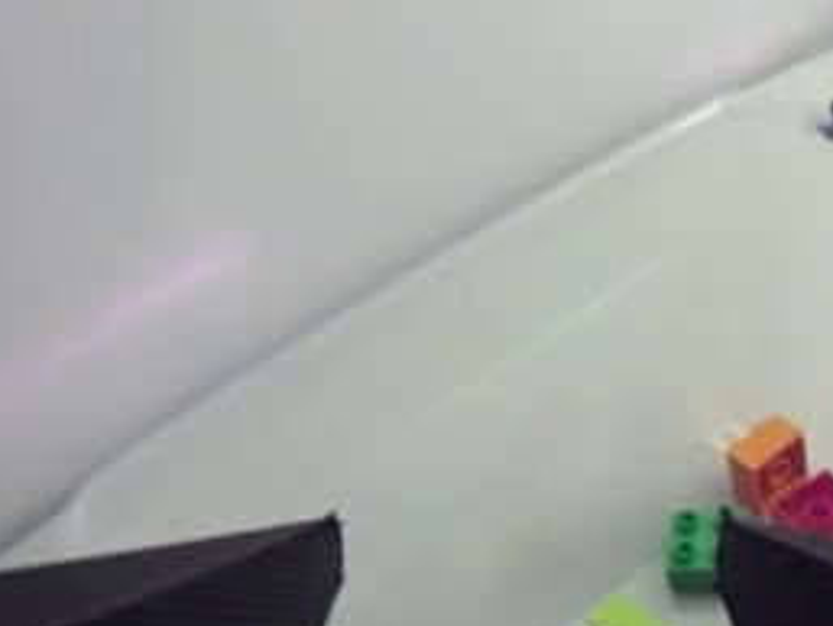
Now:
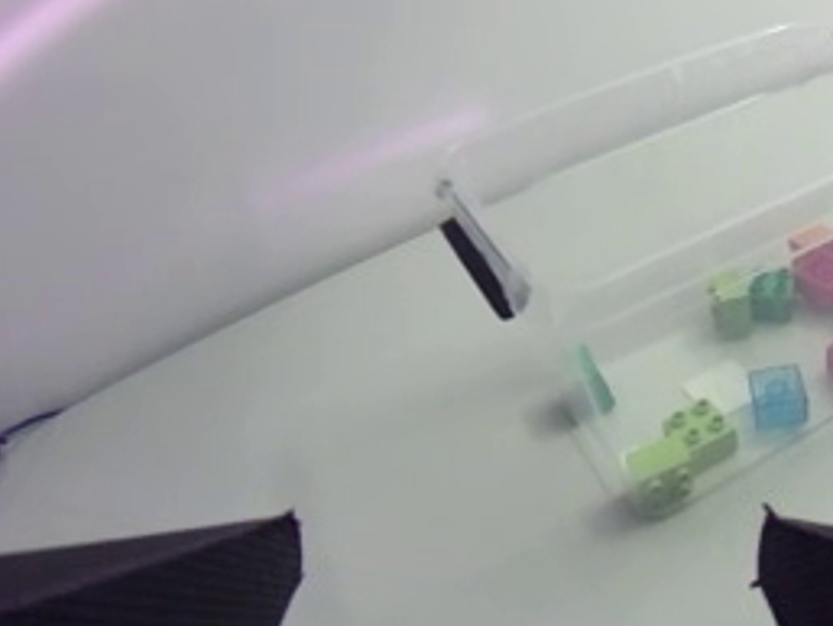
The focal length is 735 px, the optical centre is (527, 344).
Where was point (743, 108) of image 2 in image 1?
[651, 271]
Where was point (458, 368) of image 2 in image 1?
out of view
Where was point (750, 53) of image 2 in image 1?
[658, 166]
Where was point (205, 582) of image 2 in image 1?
on the gripper
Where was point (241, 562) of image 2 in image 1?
on the gripper
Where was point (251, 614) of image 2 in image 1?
on the gripper
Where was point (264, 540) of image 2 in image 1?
on the gripper
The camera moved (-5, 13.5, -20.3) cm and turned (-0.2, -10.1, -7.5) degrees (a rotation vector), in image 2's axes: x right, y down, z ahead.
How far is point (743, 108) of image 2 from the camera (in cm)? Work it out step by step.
Match in image 1: (651, 271)
Lens distortion: too large to triangulate
Estimated depth ≈ 44.7 cm
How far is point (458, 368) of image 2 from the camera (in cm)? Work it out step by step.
Match in image 1: out of view, so can't triangulate
Estimated depth ≈ 54.3 cm
